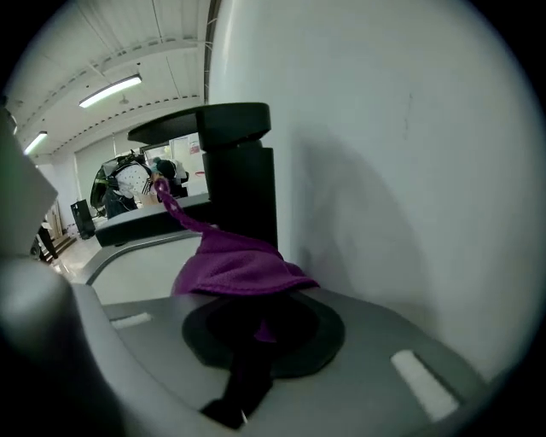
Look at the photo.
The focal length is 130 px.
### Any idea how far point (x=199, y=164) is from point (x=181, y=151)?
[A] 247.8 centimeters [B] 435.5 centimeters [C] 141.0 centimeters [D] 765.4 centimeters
[A]

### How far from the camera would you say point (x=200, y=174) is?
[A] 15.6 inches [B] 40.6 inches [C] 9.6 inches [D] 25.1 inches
[B]

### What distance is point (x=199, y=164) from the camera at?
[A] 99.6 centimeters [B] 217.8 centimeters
[A]

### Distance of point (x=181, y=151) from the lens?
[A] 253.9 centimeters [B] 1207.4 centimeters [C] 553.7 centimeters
[A]

